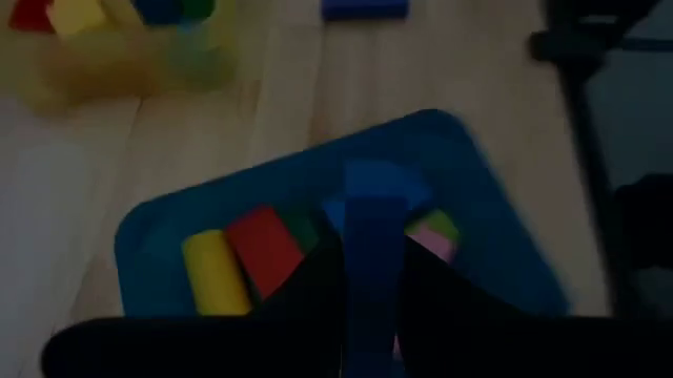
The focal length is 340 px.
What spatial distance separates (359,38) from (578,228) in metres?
0.223

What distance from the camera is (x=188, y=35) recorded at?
0.231 metres

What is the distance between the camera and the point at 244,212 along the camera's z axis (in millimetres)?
186

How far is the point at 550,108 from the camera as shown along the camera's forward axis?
261 millimetres

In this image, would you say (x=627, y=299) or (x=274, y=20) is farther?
(x=274, y=20)

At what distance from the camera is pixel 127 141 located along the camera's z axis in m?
0.262

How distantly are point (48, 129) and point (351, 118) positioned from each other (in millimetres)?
241

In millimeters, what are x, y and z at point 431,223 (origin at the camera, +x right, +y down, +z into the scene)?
(52, 17, 190)

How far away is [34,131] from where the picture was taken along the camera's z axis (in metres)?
0.268

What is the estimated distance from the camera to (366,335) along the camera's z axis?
7.8 centimetres

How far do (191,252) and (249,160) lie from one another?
9.4cm

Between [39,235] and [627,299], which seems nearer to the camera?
[627,299]

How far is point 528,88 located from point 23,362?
39.5cm

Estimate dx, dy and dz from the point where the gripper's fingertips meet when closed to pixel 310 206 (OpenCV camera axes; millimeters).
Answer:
(-26, -11, 87)

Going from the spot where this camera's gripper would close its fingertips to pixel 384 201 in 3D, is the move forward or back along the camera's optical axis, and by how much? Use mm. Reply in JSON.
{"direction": "back", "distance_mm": 40}

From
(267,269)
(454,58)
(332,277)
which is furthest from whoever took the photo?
(454,58)

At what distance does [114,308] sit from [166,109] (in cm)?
15.1

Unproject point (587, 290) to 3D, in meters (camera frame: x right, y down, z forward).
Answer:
(0.156, 0.062, 0.211)

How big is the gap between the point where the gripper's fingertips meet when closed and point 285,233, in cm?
8.3

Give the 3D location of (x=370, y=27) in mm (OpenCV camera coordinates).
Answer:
(28, -144, 297)

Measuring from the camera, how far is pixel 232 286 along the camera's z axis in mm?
174

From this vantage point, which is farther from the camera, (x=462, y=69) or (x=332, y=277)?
(x=462, y=69)

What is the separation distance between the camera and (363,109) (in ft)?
0.871

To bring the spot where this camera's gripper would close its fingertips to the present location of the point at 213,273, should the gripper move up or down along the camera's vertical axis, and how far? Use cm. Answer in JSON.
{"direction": "down", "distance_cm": 2.3}

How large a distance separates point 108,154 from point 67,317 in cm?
11.7

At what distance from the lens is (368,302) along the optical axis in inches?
3.01

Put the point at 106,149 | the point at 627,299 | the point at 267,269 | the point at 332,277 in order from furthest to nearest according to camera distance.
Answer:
the point at 106,149 → the point at 627,299 → the point at 267,269 → the point at 332,277
